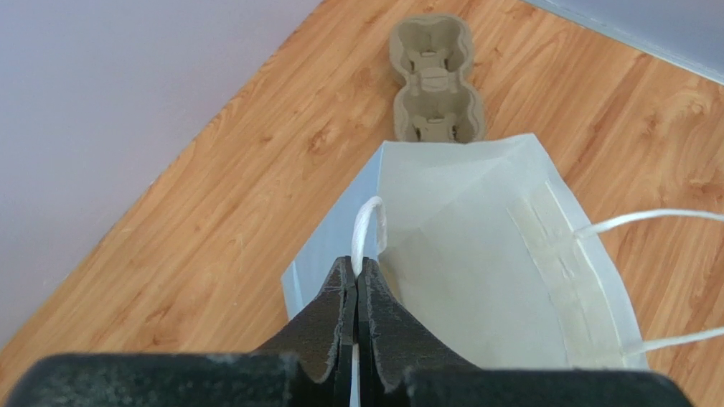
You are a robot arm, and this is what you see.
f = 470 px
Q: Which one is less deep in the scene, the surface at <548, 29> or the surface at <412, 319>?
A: The surface at <412, 319>
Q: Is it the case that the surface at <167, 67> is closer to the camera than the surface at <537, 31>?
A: Yep
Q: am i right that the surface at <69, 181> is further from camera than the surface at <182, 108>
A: Nope
